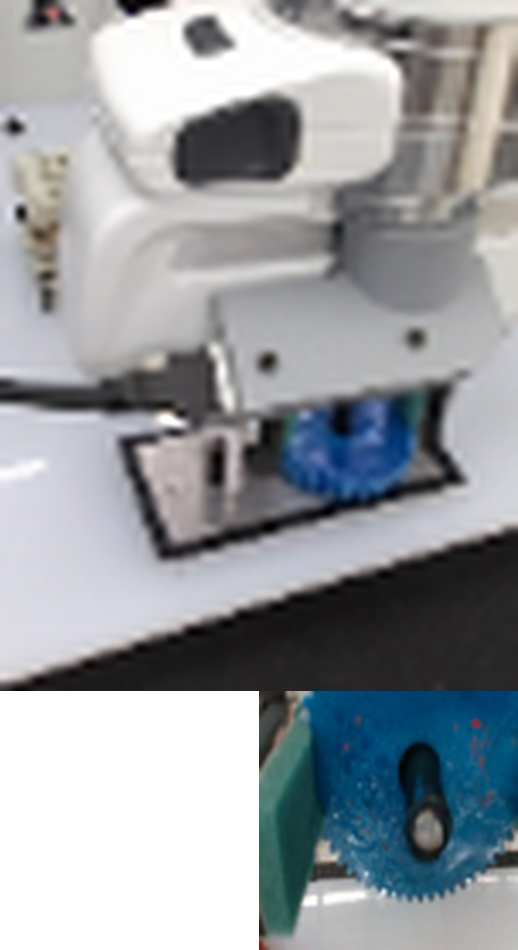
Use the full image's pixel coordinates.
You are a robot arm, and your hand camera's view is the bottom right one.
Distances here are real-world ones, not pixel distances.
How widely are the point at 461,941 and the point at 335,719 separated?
1.314 ft

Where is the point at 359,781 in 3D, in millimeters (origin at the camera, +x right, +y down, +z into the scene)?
(-11, -15, 96)

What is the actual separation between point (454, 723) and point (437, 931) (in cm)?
36.3

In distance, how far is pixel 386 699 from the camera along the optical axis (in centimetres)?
8.3

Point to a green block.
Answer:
[277,818]

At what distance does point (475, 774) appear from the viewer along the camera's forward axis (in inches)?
3.67

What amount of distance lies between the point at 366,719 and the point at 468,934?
390 mm

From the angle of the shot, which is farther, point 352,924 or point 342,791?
point 352,924

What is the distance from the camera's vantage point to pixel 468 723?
3.35 inches

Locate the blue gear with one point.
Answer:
(410, 801)

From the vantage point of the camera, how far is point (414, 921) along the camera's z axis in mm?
375

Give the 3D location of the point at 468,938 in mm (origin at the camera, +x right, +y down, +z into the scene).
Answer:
(128, 190, 382)

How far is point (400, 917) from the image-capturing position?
0.37m

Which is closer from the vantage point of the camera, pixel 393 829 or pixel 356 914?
pixel 393 829

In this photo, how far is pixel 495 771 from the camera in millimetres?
92

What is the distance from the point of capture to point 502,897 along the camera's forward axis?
0.37m

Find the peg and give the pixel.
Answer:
[424, 829]

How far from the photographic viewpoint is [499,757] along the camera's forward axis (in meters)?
0.09

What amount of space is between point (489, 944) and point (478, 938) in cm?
2.5
